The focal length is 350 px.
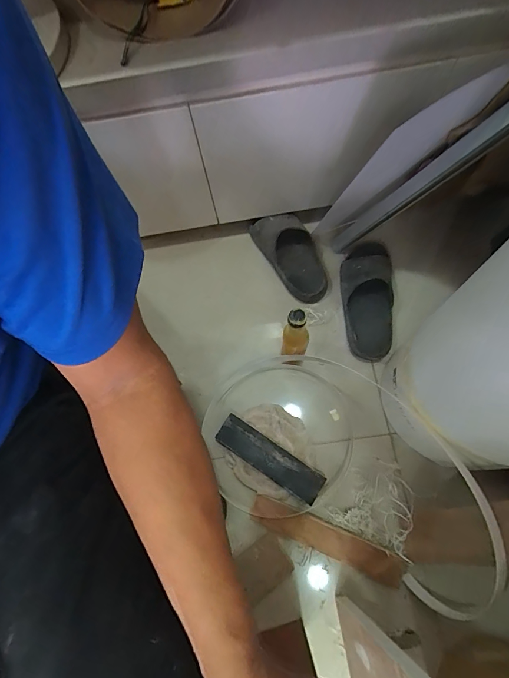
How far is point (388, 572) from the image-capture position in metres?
0.604

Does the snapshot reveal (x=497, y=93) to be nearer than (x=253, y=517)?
Yes

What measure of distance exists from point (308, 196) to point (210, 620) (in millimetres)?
786

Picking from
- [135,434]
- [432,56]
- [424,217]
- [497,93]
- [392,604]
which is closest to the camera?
[135,434]

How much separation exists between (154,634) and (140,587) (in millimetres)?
34

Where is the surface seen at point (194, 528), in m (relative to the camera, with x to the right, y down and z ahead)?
(-0.047, 0.147, 0.274)

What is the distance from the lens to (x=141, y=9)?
0.502 metres

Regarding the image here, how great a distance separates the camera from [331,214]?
801 millimetres

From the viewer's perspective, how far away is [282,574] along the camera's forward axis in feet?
2.091

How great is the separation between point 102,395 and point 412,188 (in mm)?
610

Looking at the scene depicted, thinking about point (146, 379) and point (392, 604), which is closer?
point (146, 379)

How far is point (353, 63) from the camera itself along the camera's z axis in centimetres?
54.0

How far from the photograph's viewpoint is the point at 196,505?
0.279 meters

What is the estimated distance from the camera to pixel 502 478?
59.4 centimetres

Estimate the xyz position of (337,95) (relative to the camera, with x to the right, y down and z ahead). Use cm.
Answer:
(12.8, -37.8, 54.9)

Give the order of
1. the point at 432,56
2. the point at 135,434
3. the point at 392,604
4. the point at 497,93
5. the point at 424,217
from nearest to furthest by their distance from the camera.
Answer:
the point at 135,434
the point at 497,93
the point at 432,56
the point at 392,604
the point at 424,217

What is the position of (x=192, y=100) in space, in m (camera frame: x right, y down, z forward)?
(-0.095, -0.363, 0.540)

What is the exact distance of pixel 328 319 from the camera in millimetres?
766

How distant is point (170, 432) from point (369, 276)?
1.863ft

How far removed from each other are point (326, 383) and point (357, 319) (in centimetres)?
15.0

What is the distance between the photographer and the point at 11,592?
0.273 m

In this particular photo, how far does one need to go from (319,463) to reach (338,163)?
58.8cm

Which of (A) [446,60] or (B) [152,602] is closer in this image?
(B) [152,602]
